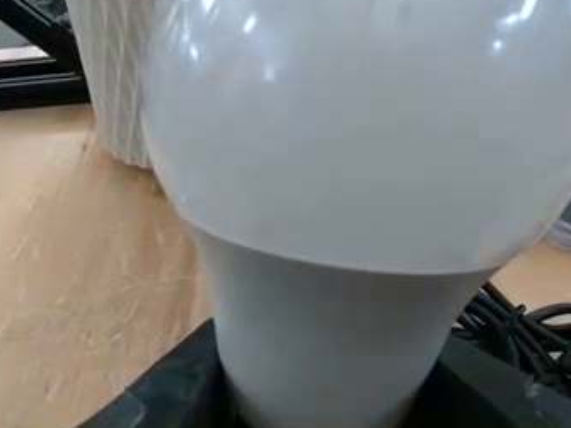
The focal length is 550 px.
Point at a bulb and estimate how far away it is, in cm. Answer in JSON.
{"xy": [375, 77], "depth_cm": 5.1}
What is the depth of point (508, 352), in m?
0.178
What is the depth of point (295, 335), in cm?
6.8
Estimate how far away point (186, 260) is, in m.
0.267
